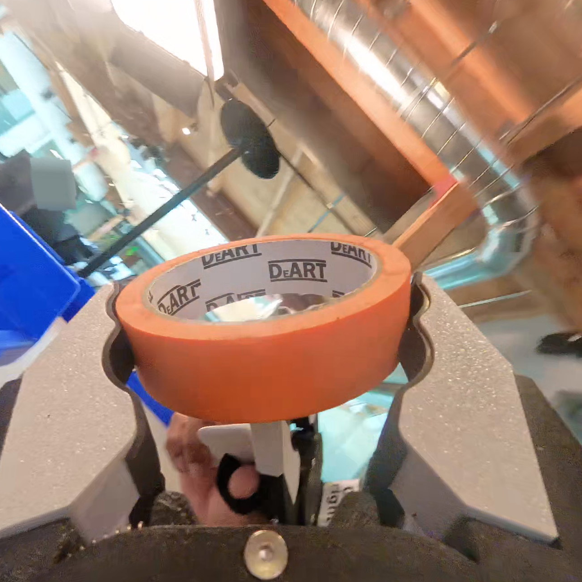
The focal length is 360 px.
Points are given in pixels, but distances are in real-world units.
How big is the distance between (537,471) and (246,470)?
181 millimetres

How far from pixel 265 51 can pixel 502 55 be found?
1417 millimetres

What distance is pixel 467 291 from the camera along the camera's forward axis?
3.91 m

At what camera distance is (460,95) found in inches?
97.02

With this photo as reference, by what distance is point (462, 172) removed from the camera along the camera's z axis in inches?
78.67

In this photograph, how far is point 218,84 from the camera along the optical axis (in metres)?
3.66

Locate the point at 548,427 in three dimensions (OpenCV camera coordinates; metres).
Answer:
(0.051, 0.028, 0.075)

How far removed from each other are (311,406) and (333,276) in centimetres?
7.2

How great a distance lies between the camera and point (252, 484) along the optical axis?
8.21 inches

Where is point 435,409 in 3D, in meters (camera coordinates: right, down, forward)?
(0.030, 0.025, 0.077)

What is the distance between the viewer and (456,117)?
6.295ft

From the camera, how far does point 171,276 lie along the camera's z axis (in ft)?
0.45

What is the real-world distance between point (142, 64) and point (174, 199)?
101.9cm

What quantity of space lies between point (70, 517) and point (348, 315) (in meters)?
0.07

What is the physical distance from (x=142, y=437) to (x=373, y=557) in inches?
1.78

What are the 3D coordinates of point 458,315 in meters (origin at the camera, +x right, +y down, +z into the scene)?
(0.048, 0.008, 0.108)

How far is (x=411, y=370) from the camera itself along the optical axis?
10.5cm

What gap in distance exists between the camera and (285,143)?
4.27 metres
